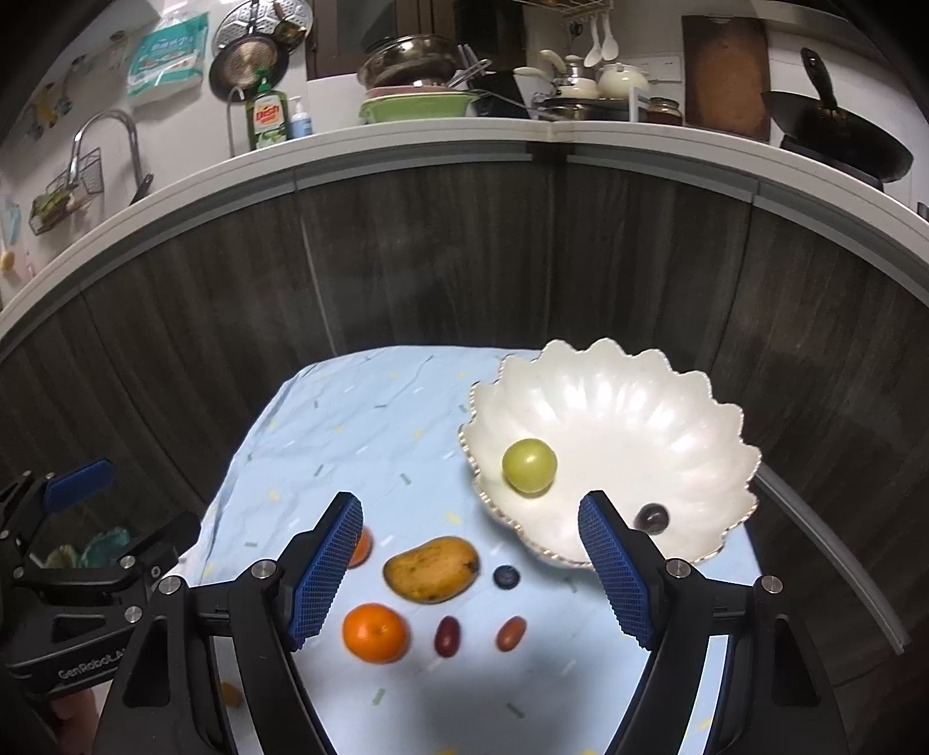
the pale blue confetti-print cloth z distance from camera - 16.1 inches.
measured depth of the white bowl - 14.4 inches.
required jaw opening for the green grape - 1.8 inches.
